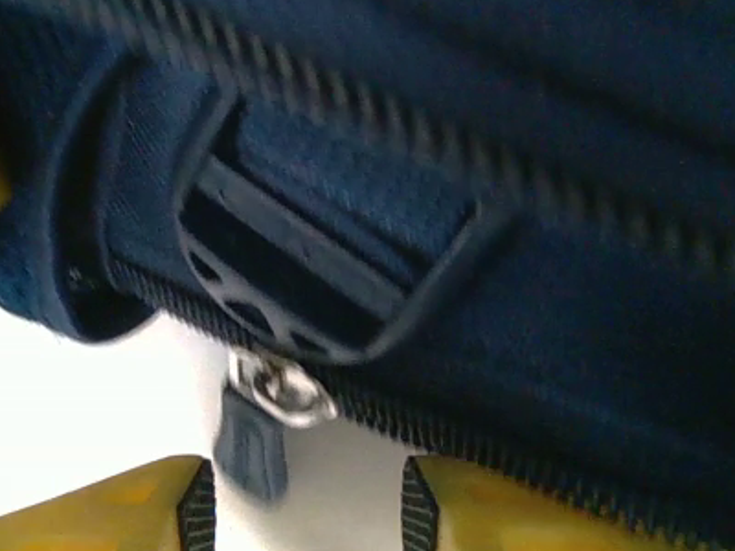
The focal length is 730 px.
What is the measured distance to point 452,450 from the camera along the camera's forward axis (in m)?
0.08

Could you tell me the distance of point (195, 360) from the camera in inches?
5.03

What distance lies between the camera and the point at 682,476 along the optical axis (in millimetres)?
74

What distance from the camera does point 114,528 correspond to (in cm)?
7.1

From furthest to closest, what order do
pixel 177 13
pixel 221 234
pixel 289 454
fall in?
pixel 289 454
pixel 221 234
pixel 177 13

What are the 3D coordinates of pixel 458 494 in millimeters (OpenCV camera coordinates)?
(10, 24, 81)

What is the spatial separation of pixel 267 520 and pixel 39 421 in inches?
1.78

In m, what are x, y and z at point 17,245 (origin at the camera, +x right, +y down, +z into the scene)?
(-0.045, -0.004, 0.089)

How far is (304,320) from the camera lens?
78mm

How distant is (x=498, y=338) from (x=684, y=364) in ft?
0.05

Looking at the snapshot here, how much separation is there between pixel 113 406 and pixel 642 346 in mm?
94

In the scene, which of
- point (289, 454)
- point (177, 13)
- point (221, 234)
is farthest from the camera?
point (289, 454)

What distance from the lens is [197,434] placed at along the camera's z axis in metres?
0.13

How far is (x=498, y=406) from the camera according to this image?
0.08 meters

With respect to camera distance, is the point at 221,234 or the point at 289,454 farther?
the point at 289,454

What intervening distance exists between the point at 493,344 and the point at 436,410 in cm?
1.2

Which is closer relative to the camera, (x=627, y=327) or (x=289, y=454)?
(x=627, y=327)

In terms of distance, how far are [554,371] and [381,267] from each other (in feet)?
0.06

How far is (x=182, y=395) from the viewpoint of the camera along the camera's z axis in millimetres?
128

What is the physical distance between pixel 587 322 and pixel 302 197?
0.097 feet

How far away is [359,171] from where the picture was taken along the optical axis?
67 mm

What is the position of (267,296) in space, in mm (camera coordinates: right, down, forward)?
(-11, 2, 78)

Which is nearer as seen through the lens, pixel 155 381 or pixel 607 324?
pixel 607 324
